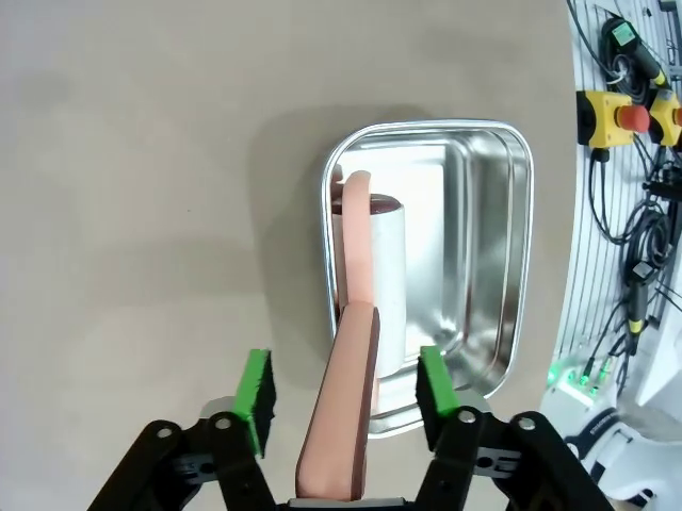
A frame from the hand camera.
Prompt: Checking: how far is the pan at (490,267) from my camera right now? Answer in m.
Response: 0.246

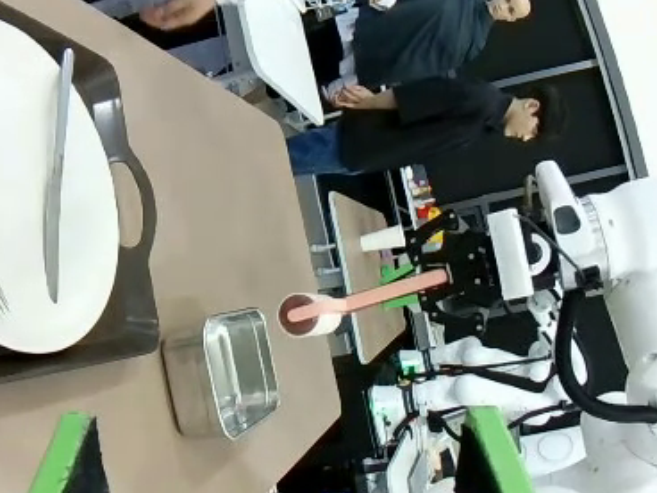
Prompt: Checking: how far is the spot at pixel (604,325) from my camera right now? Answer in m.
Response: 3.455

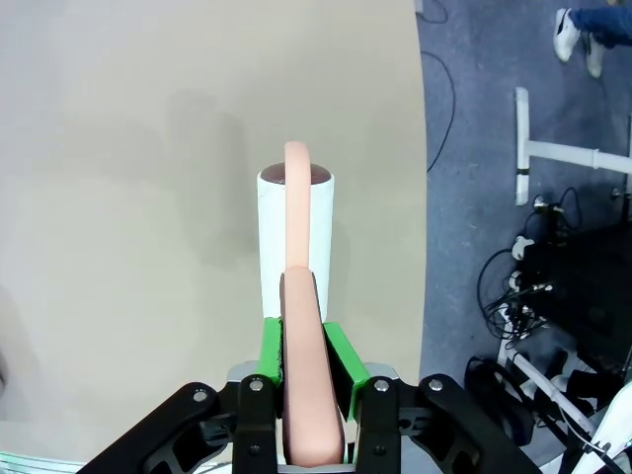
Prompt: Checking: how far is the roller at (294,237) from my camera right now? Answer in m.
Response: 0.182

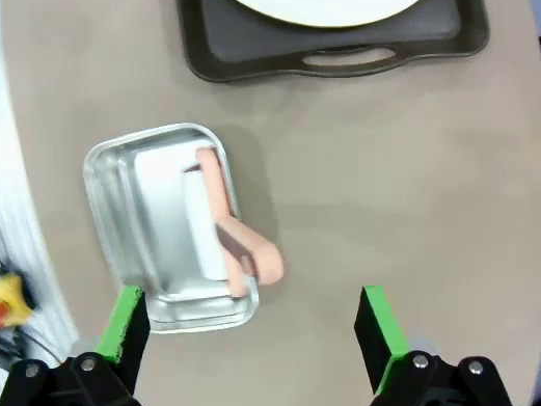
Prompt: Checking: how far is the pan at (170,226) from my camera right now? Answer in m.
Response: 0.369

